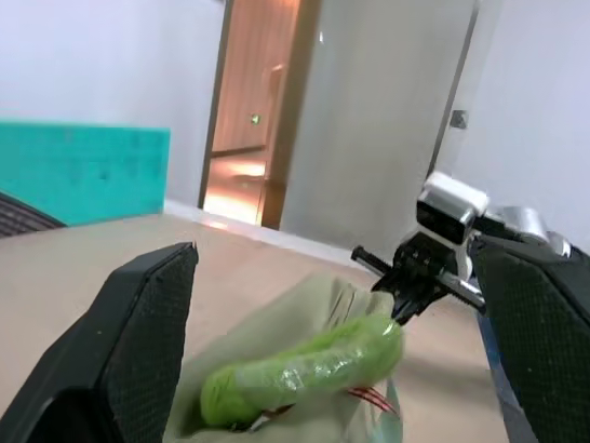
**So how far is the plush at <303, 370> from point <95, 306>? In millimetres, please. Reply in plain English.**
The actual distance between the plush at <303, 370> and point <95, 306> is close to 116 millimeters.

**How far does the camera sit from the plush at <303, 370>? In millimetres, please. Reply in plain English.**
The z-distance from the camera to the plush at <303, 370> is 170 millimeters.

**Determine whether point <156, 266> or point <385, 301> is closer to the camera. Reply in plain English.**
Between point <156, 266> and point <385, 301>, the one closer to the camera is point <156, 266>.

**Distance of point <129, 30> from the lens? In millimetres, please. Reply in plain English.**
The depth of point <129, 30> is 903 millimeters.

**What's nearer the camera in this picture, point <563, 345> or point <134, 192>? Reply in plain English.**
Measured from the camera, the closer of point <563, 345> and point <134, 192> is point <563, 345>.

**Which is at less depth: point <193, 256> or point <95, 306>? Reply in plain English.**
The nearer to the camera, of point <193, 256> and point <95, 306>, is point <95, 306>.

